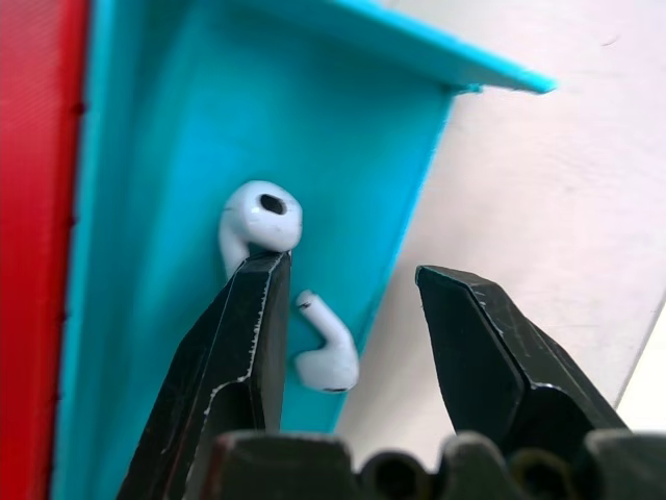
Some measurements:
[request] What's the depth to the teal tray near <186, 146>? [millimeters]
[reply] Approx. 87 millimeters.
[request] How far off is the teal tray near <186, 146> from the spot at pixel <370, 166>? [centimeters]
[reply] Approx. 4.2 centimeters.
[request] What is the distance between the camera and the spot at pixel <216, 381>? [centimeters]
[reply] Approx. 5.9 centimeters.
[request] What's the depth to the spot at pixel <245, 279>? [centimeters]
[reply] Approx. 8.0 centimeters.
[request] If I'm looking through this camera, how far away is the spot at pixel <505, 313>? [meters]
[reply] Approx. 0.073 meters.
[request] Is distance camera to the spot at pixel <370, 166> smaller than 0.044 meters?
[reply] No.
